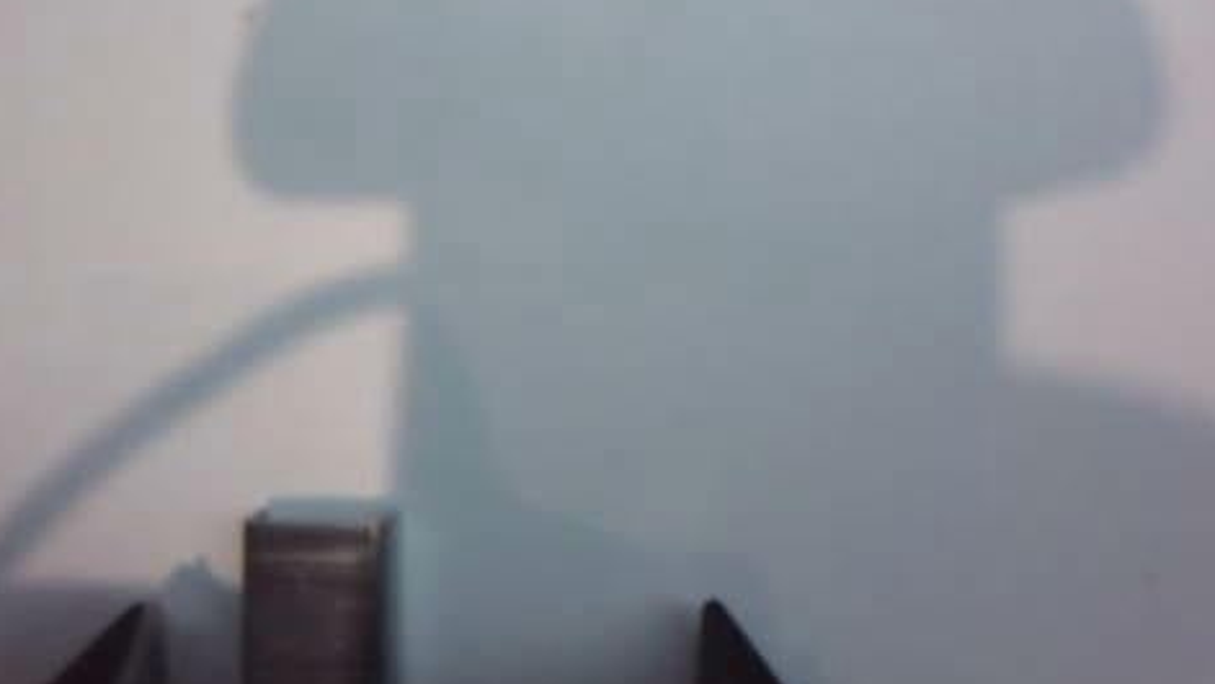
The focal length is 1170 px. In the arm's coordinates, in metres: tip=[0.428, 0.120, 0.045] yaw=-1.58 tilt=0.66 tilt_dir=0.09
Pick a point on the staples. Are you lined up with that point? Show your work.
Staples: pixel (316, 662)
Where the gripper would land if lowered vertically: (438, 614)
Offset right in the picture ≈ -0.009 m
Offset up in the picture ≈ -0.002 m
Picture right, in the arm's axes = (cos(yaw), sin(yaw)) = (cos(-1.58), sin(-1.58)) = (-0.009, -1.000)
Picture up, in the arm's axes = (-sin(yaw), cos(yaw)) = (1.000, -0.009)
Move = offset right × picture right + offset up × picture up = -0.009 × (-0.009, -1.000) + (-0.002) × (1.000, -0.009) = (-0.002, 0.009) m
Target = tip + move = (0.428, 0.120) + (-0.002, 0.009) = (0.426, 0.129) m
Distance to move = √((-0.002)² + 0.009²) = 0.009 m
Lined up (within 0.02 m)? 0.009 < 0.02, so yes
